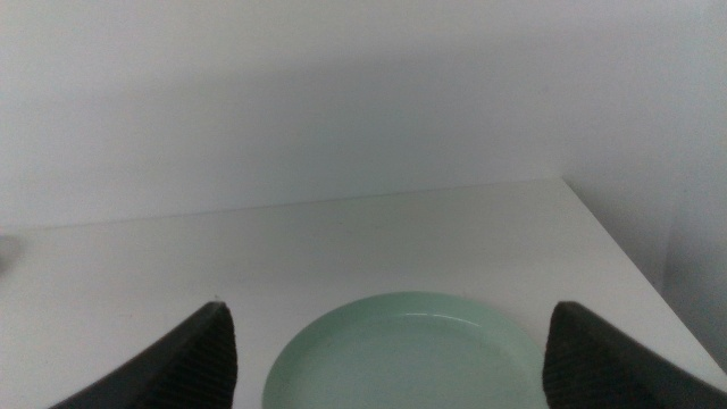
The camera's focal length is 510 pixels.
Could you figure out which of point (316, 386) and point (491, 90) is farther away? Point (491, 90)
What's the extra depth of point (142, 203) beyond the green bowl at pixel (403, 352)? About 29.4 centimetres
Which has more distance from the camera: point (450, 32) or point (554, 251)? Point (450, 32)
The green bowl at pixel (403, 352) and point (450, 232): distance? About 19.8 centimetres
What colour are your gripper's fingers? Black or very dark
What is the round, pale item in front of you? It looks like a plate or a shallow bowl.
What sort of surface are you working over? I'm over a plain, light-coloured flat surface with pale walls around it.
